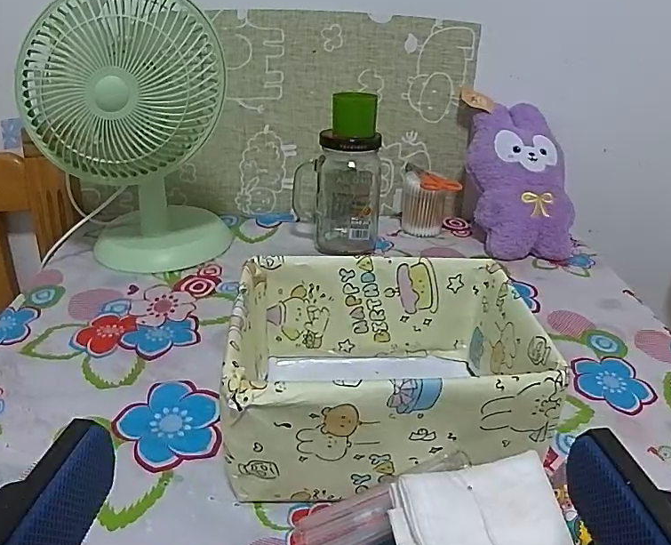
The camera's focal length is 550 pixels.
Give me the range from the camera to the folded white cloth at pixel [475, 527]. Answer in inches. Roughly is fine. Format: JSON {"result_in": 9}
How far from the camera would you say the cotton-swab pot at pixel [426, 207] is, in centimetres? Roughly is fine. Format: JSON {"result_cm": 70}
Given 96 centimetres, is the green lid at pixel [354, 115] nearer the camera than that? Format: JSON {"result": true}
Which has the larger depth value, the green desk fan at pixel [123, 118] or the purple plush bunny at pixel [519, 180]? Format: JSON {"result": "purple plush bunny"}
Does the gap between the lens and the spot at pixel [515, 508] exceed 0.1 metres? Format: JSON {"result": true}
